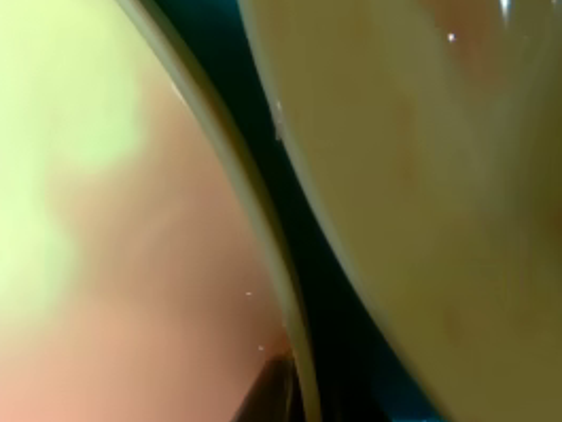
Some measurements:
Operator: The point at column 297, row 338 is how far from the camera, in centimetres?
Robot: About 9.3 cm.
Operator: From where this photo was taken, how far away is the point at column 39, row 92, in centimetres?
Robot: Maybe 9.3 cm.
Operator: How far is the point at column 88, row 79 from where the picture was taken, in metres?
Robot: About 0.090 m.
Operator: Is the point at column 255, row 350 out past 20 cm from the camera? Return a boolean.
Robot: False
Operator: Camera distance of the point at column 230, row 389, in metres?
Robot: Depth: 0.102 m.
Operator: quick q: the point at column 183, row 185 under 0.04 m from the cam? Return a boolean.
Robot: False
